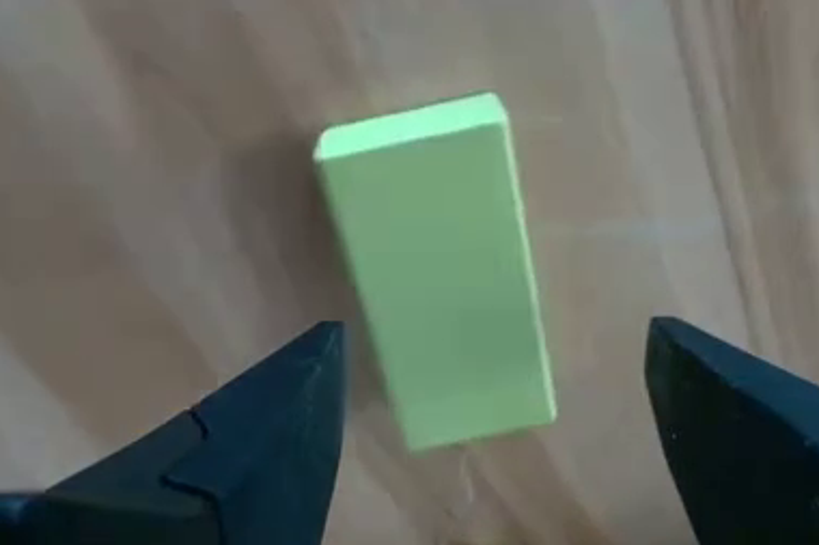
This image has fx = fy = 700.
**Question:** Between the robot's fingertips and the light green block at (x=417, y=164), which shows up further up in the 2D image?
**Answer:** the light green block at (x=417, y=164)

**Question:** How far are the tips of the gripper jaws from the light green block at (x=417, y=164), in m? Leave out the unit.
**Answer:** 0.032

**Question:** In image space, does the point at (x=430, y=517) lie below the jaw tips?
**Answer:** yes

